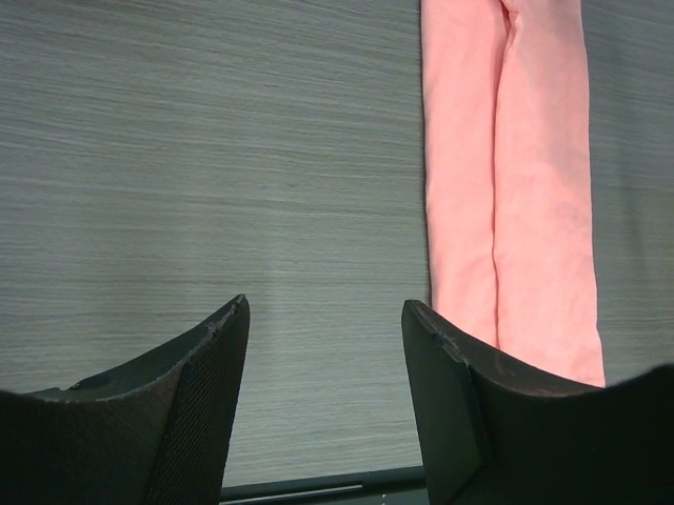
<question>Operator question: is the pink cloth seen at (509, 204) on the right of the gripper? Answer in JSON.</question>
<answer>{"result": true}</answer>
<question>Measured only along the gripper's pointing direction, how far away from the fingertips is the pink cloth seen at (509, 204)? (Unit: mm) Answer in JSON.</question>
<answer>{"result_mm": 223}</answer>
